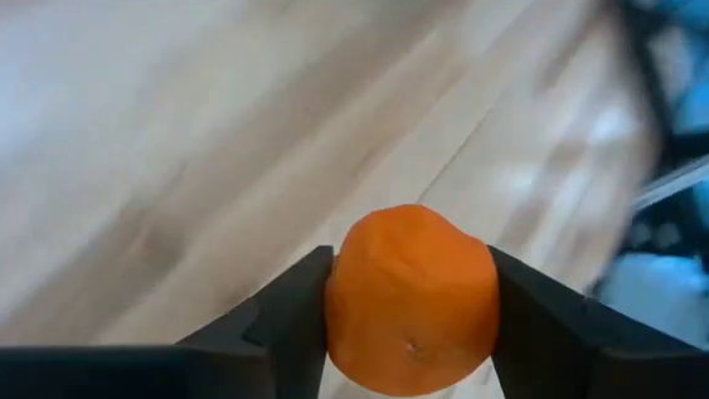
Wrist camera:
(1) Does the small orange fruit at (411, 298) sit beyond the 1 inch mark from the camera?
A) Yes
B) No
Solution: A
(2) What's the as-the-crow-flies distance from the point at (248, 186) to the small orange fruit at (411, 298)?
A) 11 inches
B) 7 inches
Solution: B
(3) I'd like the distance from the camera to the point at (407, 337).
A) 2 inches
B) 3 inches
Solution: B
(4) Determine the distance from the point at (484, 64) to the point at (396, 332).
A) 8 inches
B) 18 inches
C) 12 inches
D) 26 inches
Solution: C
(5) In this picture, how far from the camera is the point at (348, 209)?
A) 3 inches
B) 6 inches
C) 2 inches
D) 10 inches
Solution: D
(6) What's the camera depth reading for the point at (59, 251)?
A) 15 inches
B) 7 inches
C) 3 inches
Solution: B
